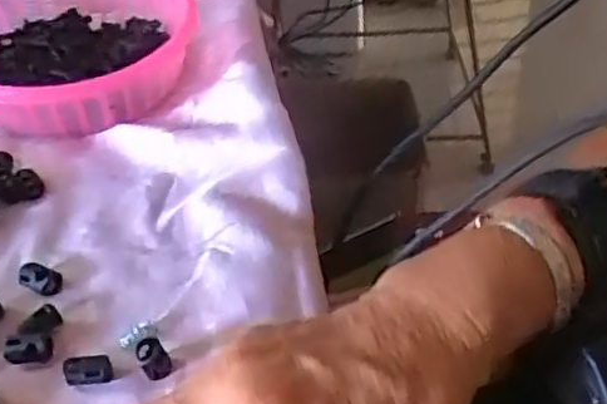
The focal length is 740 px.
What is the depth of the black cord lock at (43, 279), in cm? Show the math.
Edges: (19, 268), (62, 290)
Actual size ≈ 2.4 cm
Size in pixels = √((62 - 19)² + (290 - 268)²) = 48 px
Distance from the camera = focal length · actual size / size in pixels = 740 · 2.4 / 48 = 37.0 cm
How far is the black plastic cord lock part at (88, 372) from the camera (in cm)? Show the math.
Edges: (63, 373), (113, 368)
Actual size ≈ 2.3 cm
Size in pixels = √((113 - 63)² + (373 - 368)²) = 50 px
Distance from the camera = focal length · actual size / size in pixels = 740 · 2.3 / 50 = 34.0 cm
